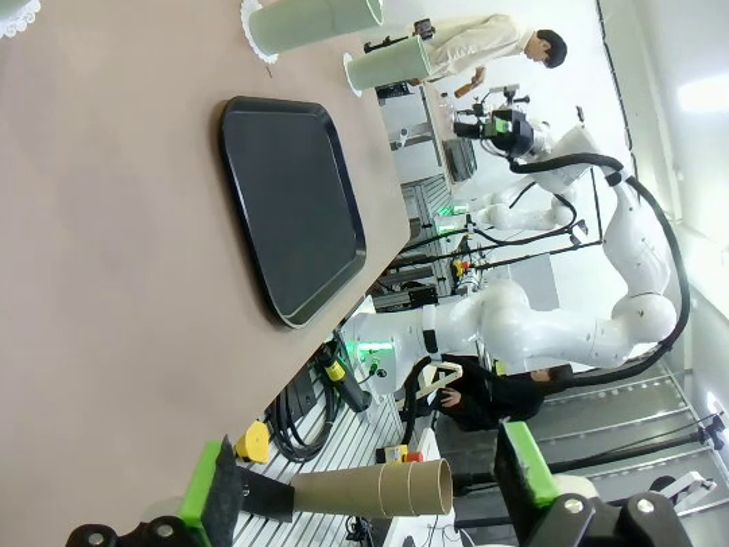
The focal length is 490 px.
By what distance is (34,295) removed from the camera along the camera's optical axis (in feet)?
0.775

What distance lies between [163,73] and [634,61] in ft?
13.214

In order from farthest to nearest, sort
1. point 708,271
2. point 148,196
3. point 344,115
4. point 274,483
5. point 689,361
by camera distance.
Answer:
point 689,361, point 708,271, point 344,115, point 274,483, point 148,196

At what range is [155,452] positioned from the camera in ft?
0.998

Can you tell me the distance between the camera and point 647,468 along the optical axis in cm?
257.7

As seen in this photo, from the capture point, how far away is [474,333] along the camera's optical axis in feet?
3.220

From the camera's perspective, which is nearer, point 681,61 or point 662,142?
point 681,61

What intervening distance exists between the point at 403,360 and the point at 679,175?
3450 mm

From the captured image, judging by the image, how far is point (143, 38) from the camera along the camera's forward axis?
1.183 ft

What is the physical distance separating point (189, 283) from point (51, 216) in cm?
14.3

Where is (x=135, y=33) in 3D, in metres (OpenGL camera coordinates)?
(-0.195, 0.204, -0.350)

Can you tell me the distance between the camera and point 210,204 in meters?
0.435

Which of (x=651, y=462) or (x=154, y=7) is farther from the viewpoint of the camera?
(x=651, y=462)

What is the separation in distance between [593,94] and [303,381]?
2.970m

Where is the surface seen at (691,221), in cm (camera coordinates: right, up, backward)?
(257.2, 40.6, -324.1)

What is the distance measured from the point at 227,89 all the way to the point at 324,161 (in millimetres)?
271

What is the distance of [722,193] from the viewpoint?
2.733 m

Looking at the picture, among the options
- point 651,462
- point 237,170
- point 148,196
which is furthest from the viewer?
point 651,462

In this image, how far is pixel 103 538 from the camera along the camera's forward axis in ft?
0.263

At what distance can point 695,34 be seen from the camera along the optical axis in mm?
2519

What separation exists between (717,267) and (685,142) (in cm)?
98.0

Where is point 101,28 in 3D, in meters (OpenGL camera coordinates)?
(-0.205, 0.190, -0.310)

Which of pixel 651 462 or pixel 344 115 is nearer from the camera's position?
pixel 344 115
